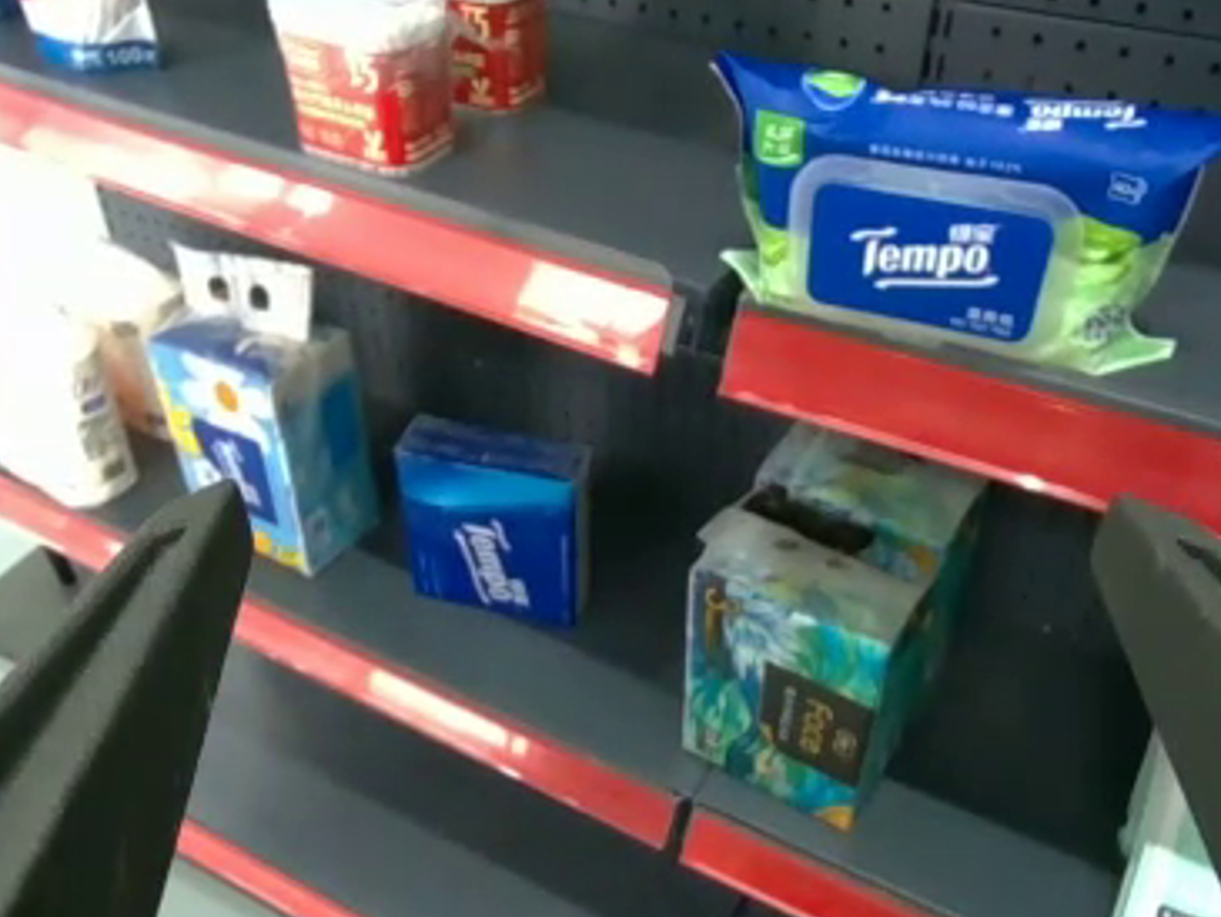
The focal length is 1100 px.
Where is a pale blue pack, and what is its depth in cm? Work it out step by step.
Position in the image: (259, 396)
Edge pixels: (246, 328), (294, 568)
Span in the image = √((294 - 246)² + (568 - 328)²) = 245 px
Real span ≈ 20.8 cm
Distance from the camera = focal length × real span / span in the image = 1100 × 20.8 / 245 = 93.4 cm
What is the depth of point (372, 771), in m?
1.272
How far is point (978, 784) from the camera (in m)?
0.780
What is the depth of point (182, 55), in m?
0.733
